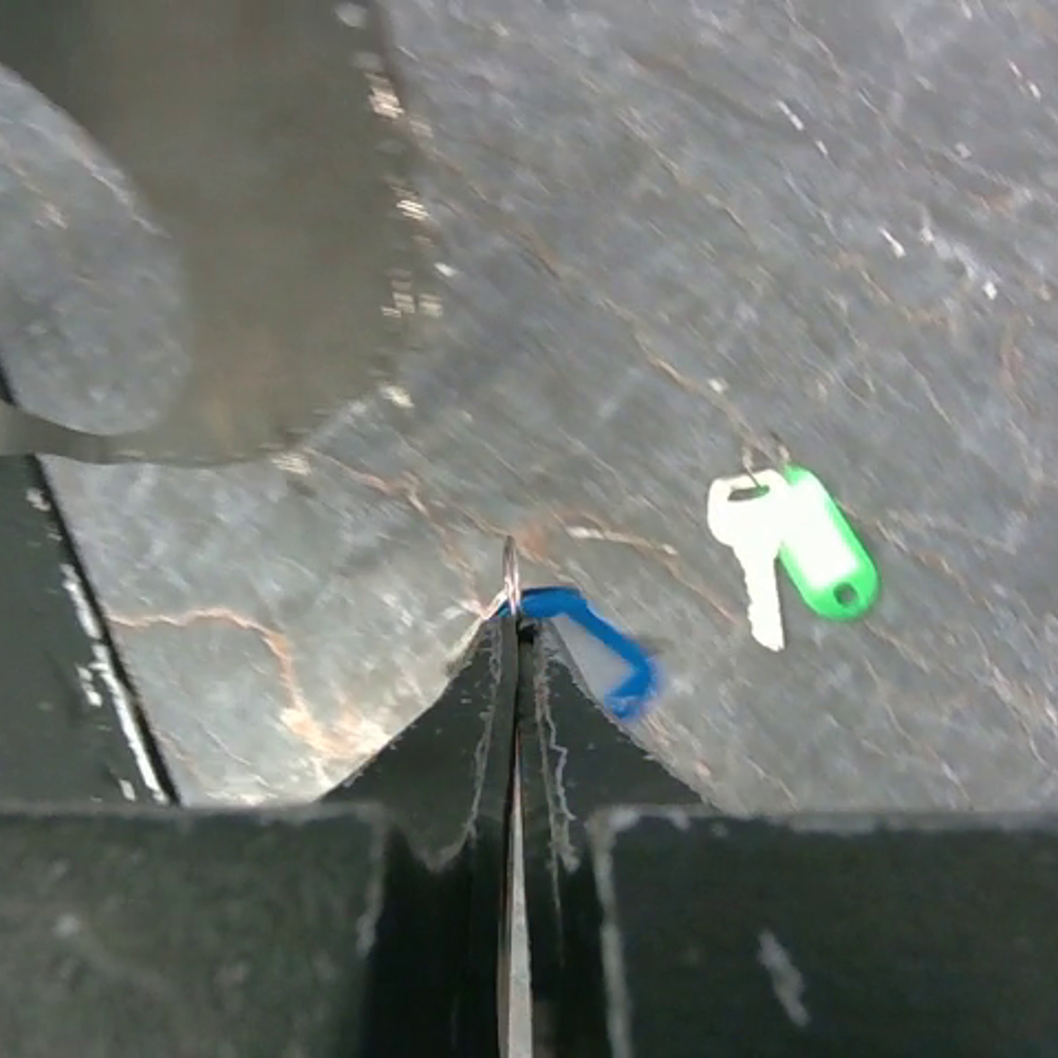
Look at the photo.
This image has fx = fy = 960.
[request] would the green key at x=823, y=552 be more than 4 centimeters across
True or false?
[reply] false
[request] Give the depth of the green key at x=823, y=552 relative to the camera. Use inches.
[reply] roughly 11.0 inches
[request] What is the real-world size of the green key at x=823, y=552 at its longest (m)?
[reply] roughly 0.041 meters
